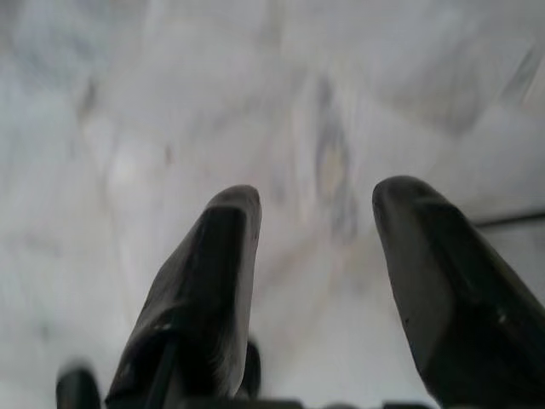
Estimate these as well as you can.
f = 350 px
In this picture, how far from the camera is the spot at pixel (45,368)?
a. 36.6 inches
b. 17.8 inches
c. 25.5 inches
c
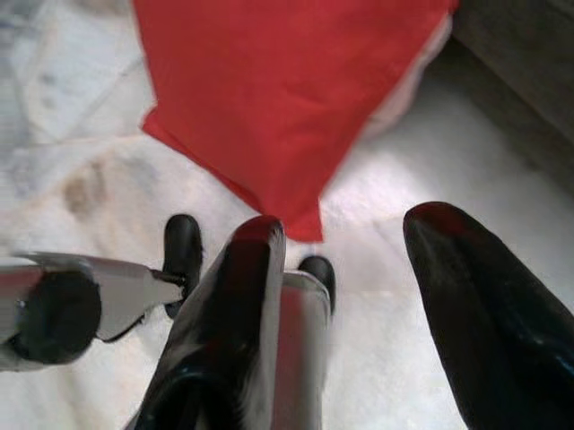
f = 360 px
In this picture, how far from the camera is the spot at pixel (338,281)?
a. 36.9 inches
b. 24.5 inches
b
